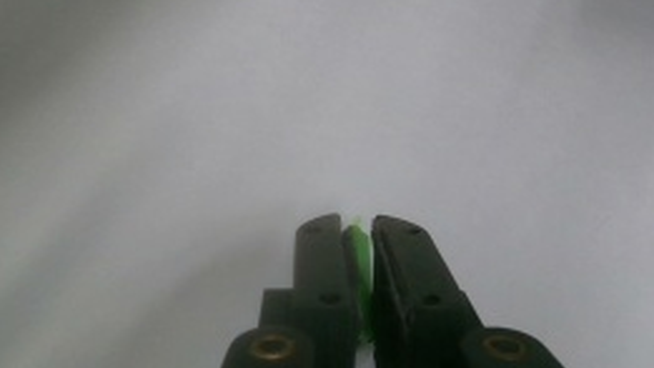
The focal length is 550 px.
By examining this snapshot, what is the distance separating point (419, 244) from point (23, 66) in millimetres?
96

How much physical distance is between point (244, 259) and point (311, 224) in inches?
0.64

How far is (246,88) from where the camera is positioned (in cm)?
13.3

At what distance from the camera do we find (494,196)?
0.14 m

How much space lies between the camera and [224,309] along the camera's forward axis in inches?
4.18

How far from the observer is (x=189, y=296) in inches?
4.15

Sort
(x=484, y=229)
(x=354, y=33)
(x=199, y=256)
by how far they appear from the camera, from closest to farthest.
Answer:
1. (x=199, y=256)
2. (x=484, y=229)
3. (x=354, y=33)

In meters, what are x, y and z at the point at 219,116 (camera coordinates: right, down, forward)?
(-0.025, -0.016, 0.128)

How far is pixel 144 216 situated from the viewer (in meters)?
0.11

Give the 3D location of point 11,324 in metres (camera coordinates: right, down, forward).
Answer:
(-0.058, 0.026, 0.095)

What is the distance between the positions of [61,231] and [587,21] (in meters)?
0.16

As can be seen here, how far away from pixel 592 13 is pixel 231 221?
0.446 feet

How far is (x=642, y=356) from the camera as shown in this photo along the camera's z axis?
12.4cm

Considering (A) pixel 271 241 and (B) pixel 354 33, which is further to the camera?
(B) pixel 354 33

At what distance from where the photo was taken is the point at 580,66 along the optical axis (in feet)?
0.54

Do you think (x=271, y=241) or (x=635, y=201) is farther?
(x=635, y=201)

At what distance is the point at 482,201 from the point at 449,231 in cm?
1.3

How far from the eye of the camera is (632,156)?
0.503 ft

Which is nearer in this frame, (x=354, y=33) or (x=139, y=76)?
(x=139, y=76)

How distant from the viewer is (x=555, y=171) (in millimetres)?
145

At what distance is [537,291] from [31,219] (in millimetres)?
111

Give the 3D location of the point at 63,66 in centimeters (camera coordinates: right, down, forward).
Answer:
(-6.0, -2.7, 12.4)

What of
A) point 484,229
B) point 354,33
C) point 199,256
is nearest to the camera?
point 199,256
